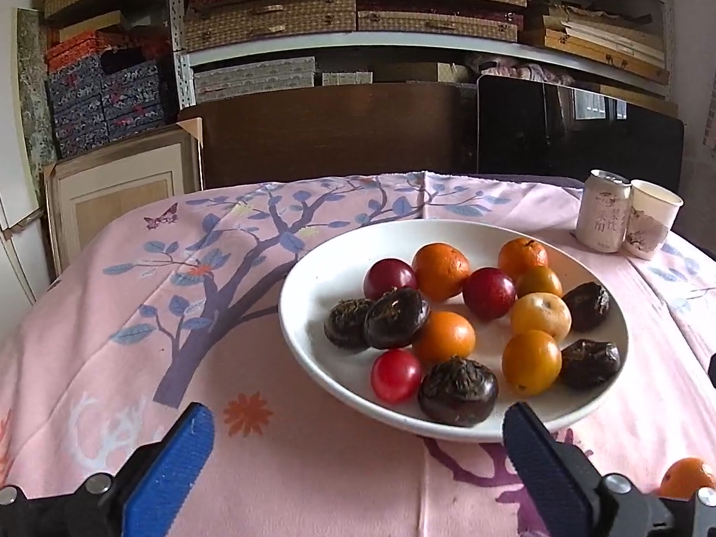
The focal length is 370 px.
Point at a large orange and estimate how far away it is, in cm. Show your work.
Pixel: (441, 269)
Endpoints: (434, 243), (450, 297)
Apparent size = sqrt((450 - 434)**2 + (297 - 243)**2) = 56 px
Real size ~ 4.3 cm
Depth = focal length * real size / apparent size = 370 * 4.3 / 56 = 28.4 cm
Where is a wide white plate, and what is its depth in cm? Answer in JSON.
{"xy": [331, 275], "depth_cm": 30.7}
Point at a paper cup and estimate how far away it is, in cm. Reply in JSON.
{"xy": [656, 207], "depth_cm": 31.2}
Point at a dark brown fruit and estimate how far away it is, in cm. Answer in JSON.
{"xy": [458, 392], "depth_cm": 18.0}
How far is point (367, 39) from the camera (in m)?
0.915
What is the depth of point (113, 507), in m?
0.059
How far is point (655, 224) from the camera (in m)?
0.324
